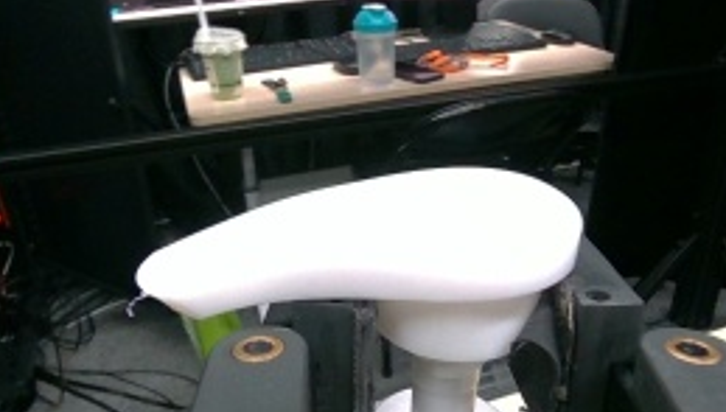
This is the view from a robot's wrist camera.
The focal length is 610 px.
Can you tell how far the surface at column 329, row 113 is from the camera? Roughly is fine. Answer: around 111 centimeters
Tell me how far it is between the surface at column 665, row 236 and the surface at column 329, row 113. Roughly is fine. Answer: around 100 centimeters
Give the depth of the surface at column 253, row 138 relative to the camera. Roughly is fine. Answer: around 107 centimeters
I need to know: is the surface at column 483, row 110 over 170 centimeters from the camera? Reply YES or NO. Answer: NO
